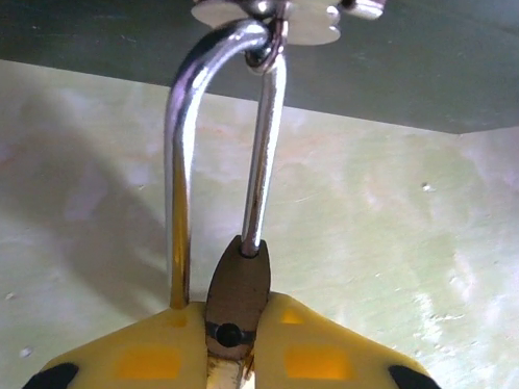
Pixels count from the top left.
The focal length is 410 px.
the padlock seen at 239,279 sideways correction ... right: 0.2 centimeters
